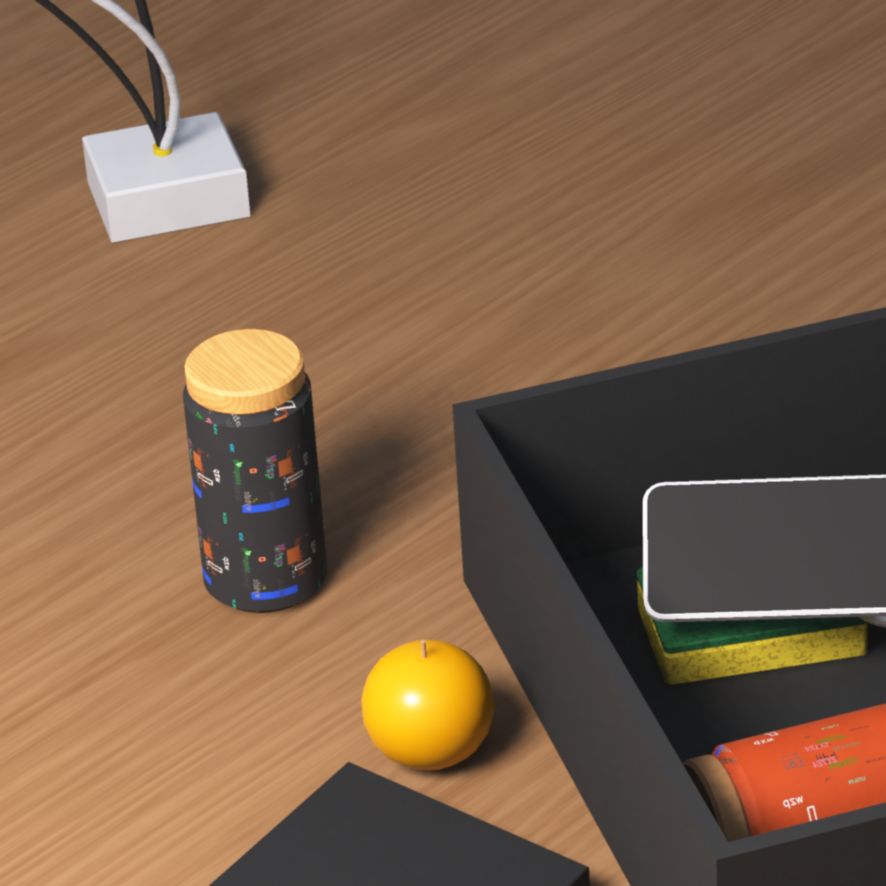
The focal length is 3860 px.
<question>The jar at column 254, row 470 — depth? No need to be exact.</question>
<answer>7 ft</answer>
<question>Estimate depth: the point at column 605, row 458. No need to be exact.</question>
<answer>7 ft</answer>
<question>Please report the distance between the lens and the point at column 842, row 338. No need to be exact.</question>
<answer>7 ft</answer>
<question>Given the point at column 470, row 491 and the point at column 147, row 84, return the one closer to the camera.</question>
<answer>the point at column 470, row 491</answer>
